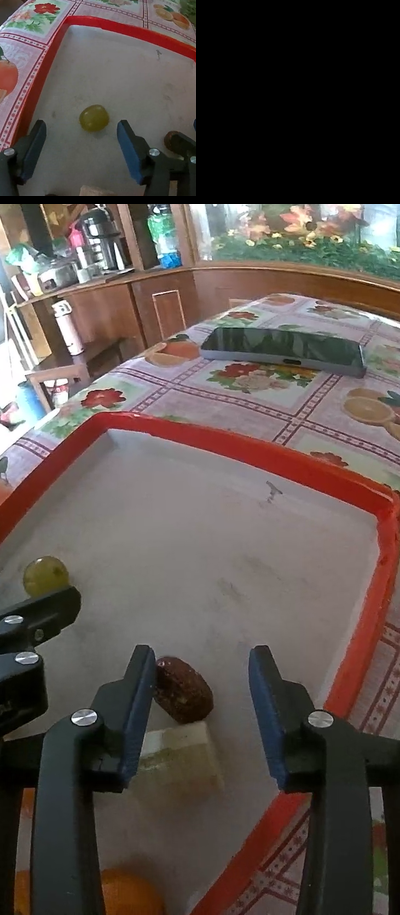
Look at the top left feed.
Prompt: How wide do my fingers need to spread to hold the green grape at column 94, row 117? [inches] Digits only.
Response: 1.0

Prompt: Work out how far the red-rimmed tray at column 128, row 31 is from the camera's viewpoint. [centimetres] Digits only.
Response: 16.8

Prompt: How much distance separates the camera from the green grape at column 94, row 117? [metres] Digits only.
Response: 0.123

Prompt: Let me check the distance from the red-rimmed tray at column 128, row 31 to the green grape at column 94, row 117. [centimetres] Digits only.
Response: 11.4

